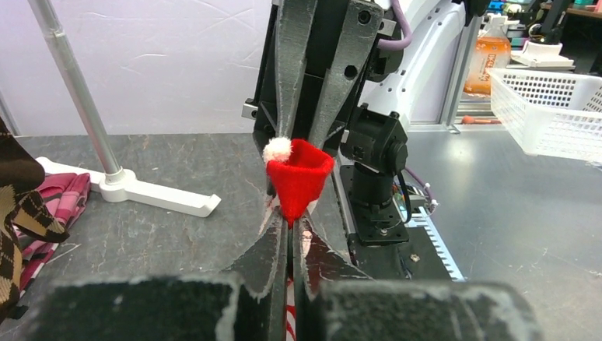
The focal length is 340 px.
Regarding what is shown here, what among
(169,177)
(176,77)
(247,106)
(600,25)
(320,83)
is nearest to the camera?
(320,83)

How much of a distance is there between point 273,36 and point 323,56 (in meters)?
0.037

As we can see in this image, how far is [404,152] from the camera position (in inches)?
18.13

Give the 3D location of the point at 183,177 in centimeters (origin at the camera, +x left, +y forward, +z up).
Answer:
(21.1, 60.1, -1.2)

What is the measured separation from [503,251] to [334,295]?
51.2 cm

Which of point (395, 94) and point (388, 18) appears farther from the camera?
point (395, 94)

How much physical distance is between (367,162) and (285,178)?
343mm

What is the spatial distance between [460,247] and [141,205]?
0.480 m

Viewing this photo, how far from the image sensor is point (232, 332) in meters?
0.033

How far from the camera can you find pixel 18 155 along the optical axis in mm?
277

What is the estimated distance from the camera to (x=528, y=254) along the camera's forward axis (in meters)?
0.453

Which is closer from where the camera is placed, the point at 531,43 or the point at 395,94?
the point at 395,94

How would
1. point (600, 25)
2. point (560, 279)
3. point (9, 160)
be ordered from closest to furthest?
point (9, 160) → point (560, 279) → point (600, 25)

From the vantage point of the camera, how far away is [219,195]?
557mm

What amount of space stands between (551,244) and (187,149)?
2.097 ft

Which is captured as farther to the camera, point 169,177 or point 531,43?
point 531,43

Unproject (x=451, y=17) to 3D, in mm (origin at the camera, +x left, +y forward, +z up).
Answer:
(-203, 453, 206)

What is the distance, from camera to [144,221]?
49.7cm

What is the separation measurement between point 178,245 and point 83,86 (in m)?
0.251

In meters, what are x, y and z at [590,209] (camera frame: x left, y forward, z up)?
(-0.463, 0.538, -0.061)

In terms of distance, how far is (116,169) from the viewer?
528 millimetres

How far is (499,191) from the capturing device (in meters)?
0.575

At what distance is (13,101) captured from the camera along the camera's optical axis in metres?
0.728
